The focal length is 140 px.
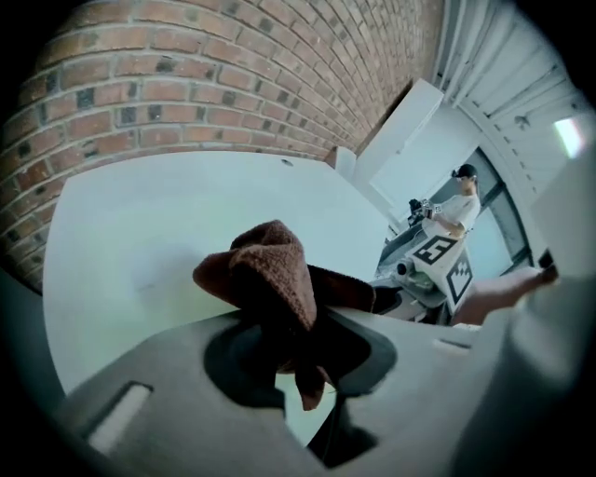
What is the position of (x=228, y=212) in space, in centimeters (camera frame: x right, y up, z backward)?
(-14.1, 4.5, -26.8)

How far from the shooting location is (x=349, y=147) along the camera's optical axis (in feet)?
3.583

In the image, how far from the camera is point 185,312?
0.137m

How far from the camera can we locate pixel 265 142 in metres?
0.511

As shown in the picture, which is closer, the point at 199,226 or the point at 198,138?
the point at 199,226

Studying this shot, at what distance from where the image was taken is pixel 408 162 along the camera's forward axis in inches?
59.40

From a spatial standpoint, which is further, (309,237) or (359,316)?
(309,237)

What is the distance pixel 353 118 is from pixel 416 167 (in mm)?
1510

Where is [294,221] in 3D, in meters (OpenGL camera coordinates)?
(-0.007, 0.034, -0.353)

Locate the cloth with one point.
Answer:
(275, 271)

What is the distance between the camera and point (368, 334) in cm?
5.5

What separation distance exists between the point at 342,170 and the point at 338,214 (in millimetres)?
747

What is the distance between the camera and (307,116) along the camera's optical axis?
1.748ft

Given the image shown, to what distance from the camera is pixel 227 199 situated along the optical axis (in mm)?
288

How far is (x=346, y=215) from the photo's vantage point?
53.0 centimetres

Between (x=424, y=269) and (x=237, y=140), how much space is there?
600mm

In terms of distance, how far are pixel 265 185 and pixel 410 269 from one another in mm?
387

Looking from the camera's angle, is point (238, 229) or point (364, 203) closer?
point (238, 229)
